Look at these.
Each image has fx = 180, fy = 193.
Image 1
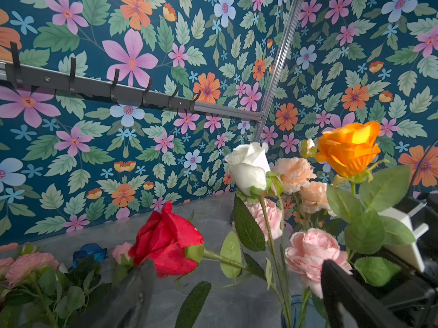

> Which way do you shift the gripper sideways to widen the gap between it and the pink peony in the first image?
left
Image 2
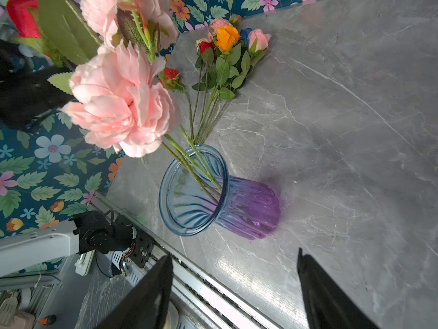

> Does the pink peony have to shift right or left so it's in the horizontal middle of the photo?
right
